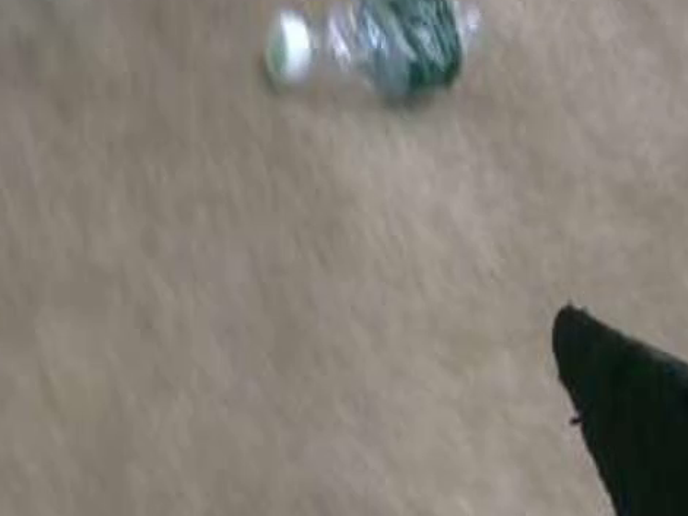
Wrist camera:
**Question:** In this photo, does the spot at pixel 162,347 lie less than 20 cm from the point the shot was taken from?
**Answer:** no

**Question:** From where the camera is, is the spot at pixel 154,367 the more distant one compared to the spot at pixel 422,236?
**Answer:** no

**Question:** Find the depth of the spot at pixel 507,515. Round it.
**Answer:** about 41 cm

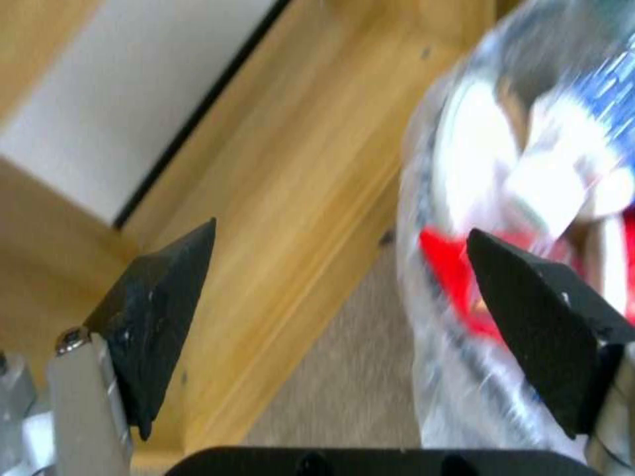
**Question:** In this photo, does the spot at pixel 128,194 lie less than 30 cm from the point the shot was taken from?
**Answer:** no

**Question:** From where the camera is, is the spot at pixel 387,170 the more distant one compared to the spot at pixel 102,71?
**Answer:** no

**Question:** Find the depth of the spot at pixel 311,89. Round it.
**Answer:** about 51 cm

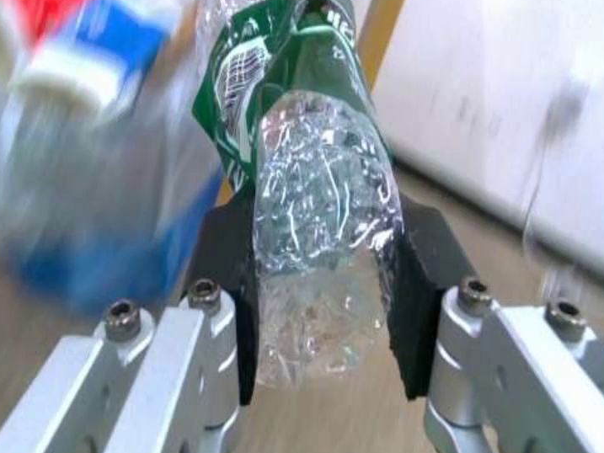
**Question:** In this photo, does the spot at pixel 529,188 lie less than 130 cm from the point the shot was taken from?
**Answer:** yes

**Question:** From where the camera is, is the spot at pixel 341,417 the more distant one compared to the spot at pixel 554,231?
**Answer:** no

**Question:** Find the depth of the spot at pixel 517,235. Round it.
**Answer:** about 107 cm

